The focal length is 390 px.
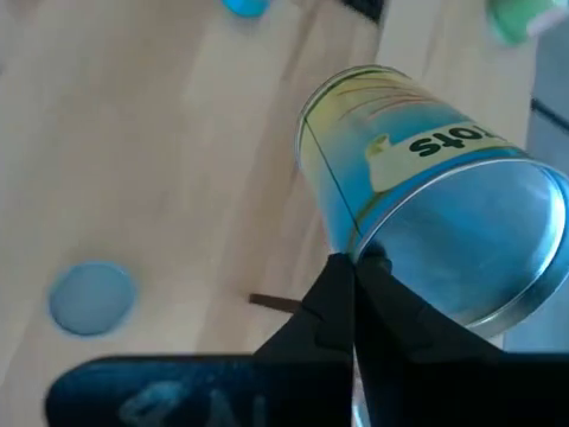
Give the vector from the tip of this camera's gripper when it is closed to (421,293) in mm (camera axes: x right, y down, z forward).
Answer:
(31, 11, 22)

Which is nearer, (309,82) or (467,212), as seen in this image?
(467,212)

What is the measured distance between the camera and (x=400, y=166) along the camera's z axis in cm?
9.7

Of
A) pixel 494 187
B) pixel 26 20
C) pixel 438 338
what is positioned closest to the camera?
pixel 438 338

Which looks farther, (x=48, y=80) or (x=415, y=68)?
(x=48, y=80)

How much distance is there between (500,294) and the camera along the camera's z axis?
0.429 ft

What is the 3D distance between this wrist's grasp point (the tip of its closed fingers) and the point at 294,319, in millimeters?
44

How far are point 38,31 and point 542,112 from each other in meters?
2.459

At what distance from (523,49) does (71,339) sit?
0.535 meters

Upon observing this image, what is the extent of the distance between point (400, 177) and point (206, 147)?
33.3 cm

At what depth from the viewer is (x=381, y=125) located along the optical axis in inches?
4.48

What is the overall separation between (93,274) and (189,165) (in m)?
0.137

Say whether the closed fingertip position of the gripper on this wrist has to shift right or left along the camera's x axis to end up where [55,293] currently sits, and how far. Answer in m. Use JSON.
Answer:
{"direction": "left", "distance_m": 0.199}

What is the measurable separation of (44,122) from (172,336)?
0.226 metres

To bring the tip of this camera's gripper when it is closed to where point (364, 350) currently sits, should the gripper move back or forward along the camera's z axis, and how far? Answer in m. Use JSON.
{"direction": "back", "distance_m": 0.027}

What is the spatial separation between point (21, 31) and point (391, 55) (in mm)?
330

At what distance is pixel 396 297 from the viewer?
0.076m

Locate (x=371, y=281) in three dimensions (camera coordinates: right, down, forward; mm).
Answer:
(20, 15, 85)

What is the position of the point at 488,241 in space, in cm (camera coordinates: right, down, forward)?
(7.0, 1.0, 12.7)

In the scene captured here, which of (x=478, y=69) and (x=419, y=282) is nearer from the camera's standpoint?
(x=419, y=282)

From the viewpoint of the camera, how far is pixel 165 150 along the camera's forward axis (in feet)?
1.267

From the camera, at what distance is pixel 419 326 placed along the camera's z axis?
6.4 cm

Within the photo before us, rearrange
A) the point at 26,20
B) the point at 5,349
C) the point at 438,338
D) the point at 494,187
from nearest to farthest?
the point at 438,338, the point at 494,187, the point at 5,349, the point at 26,20

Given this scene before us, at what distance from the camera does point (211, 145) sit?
0.405m

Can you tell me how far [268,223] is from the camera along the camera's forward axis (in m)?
0.420

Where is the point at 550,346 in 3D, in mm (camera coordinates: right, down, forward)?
(1370, 687, 1870)

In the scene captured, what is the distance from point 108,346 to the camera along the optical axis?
347 millimetres
